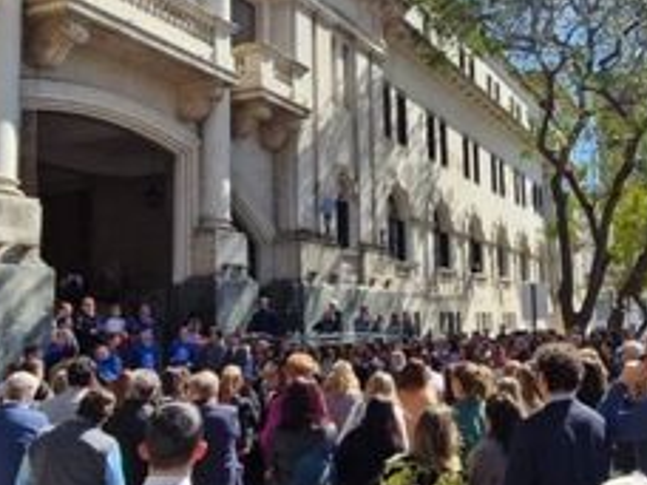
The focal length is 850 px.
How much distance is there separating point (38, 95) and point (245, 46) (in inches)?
210

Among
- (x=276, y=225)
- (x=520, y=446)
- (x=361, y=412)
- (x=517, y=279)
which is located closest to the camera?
(x=520, y=446)

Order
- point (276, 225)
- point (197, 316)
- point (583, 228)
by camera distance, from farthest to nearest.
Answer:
point (583, 228)
point (276, 225)
point (197, 316)

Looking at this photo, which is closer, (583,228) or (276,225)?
(276,225)

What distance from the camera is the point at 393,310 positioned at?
23.4m

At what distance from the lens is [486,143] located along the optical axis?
3541cm

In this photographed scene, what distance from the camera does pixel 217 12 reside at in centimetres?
1824

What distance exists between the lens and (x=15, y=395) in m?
6.67

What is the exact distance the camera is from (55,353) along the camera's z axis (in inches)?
497

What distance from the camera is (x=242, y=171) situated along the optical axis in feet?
62.8

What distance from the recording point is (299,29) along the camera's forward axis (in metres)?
20.9

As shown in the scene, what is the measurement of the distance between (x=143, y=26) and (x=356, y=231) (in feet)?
30.5

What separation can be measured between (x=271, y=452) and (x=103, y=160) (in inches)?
583

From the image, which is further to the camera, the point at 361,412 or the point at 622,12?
the point at 622,12

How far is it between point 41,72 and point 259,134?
20.0 feet

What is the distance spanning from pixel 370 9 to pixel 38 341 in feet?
50.7

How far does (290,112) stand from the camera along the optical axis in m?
19.5

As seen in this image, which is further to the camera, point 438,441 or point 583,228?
point 583,228

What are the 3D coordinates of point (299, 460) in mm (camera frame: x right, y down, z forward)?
(-126, 1465, 5888)

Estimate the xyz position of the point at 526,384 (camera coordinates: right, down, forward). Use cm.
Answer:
(151, 105, 616)

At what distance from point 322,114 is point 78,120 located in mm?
6389

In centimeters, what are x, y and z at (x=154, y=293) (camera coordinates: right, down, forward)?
(-326, 100, 1797)

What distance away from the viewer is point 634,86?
18.8 metres
